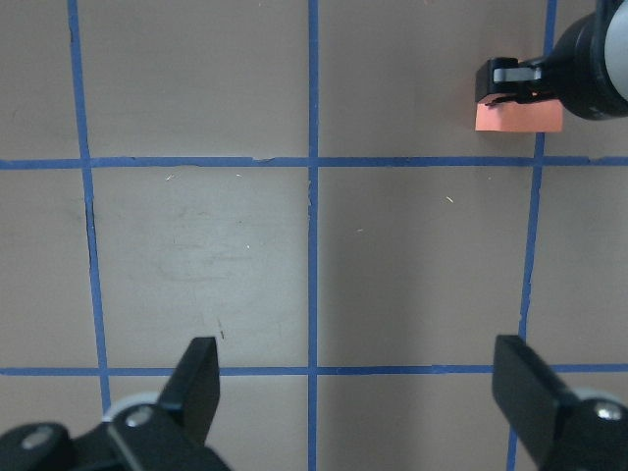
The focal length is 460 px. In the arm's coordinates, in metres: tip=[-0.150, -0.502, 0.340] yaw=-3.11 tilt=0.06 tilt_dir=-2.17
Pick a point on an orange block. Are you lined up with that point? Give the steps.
Orange block: pixel (542, 117)
Going straight down, the gripper lands at: (329, 219)
Gap right in the picture: about 0.201 m
Gap up in the picture: about 0.100 m
Picture right, in the arm's axes = (cos(yaw), sin(yaw)) = (cos(-3.11), sin(-3.11)) = (-1.000, -0.032)
Picture up, in the arm's axes = (-sin(yaw), cos(yaw)) = (0.032, -1.000)
Move = gap right * picture right + gap up * picture up = 0.201 * (-1.000, -0.032) + 0.100 * (0.032, -1.000) = (-0.198, -0.106) m
Goal = tip + move = (-0.150, -0.502) + (-0.198, -0.106) = (-0.348, -0.608) m
Length of the move = sqrt((-0.198)^2 + (-0.106)^2) = 0.225 m
Lined up (within 0.02 m)? 0.225 >= 0.02, so no
